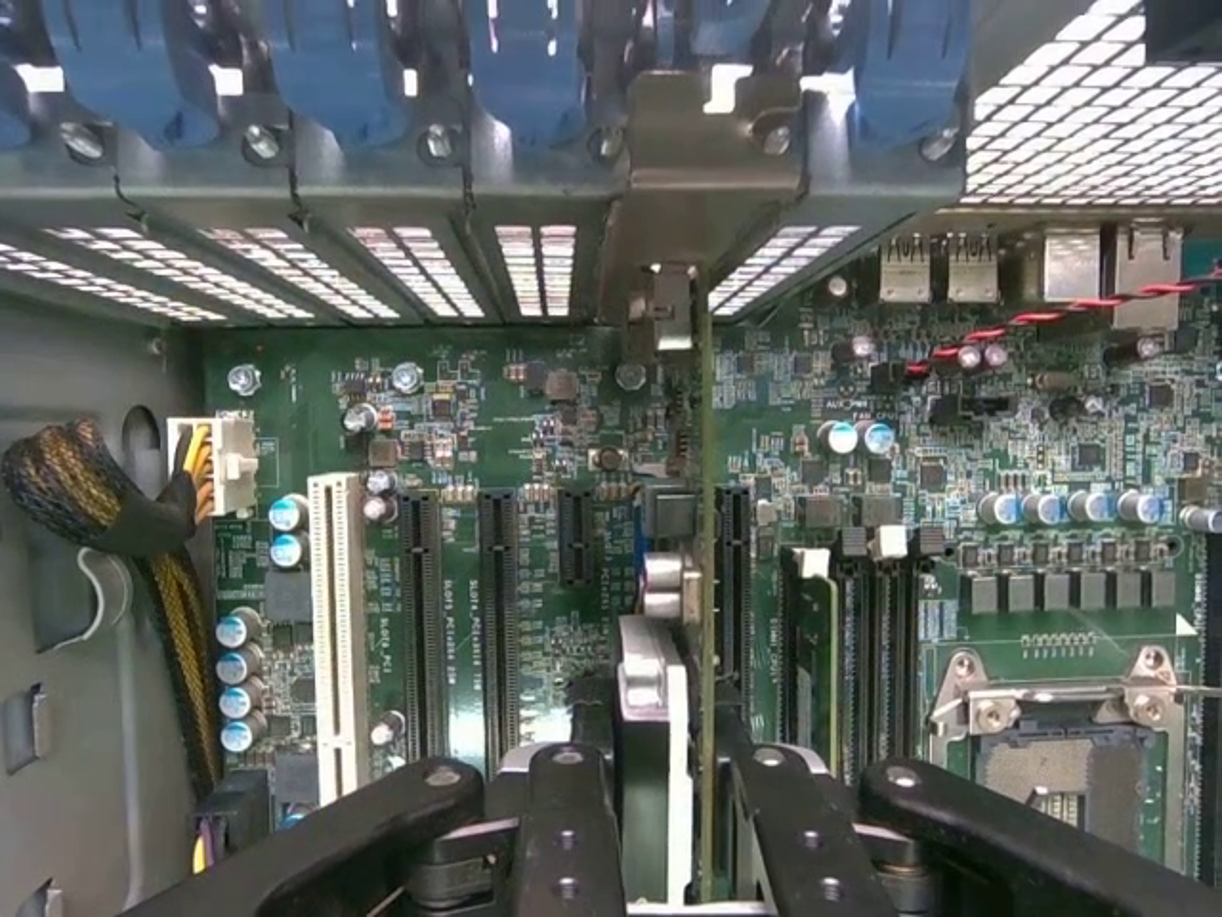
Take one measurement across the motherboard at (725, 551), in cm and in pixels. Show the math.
Physical size ≈ 27.7 cm
Edge pixels: (214, 523), (1207, 578)
Apparent size = √((1207 - 214)² + (578 - 523)²) = 995 px
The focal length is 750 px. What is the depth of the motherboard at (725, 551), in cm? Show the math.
Depth = focal length · physical size / apparent size = 750 · 27.7 / 995 = 20.9 cm
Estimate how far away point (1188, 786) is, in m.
0.216
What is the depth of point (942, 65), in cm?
8.0
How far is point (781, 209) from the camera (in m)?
0.100
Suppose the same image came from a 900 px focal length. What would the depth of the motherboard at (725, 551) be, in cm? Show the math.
Depth = focal length · physical size / apparent size = 900 · 27.7 / 995 = 25.1 cm
